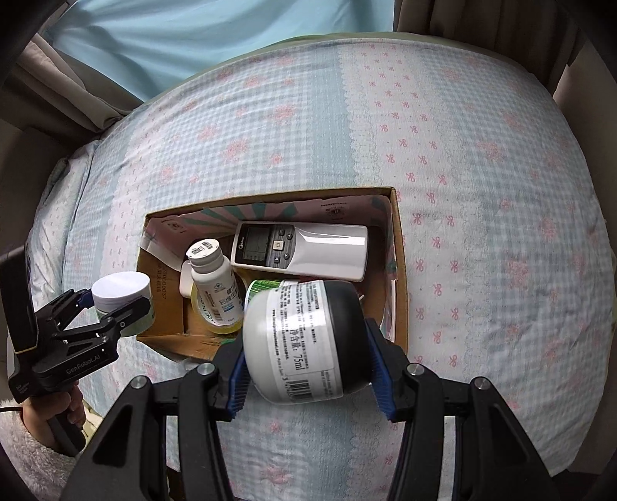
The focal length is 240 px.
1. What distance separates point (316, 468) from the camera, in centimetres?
25.0
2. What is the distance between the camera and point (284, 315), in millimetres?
91
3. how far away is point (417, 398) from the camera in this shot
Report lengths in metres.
0.063
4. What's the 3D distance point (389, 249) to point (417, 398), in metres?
0.186
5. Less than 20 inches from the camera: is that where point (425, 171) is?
yes
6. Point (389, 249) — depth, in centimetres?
23.3
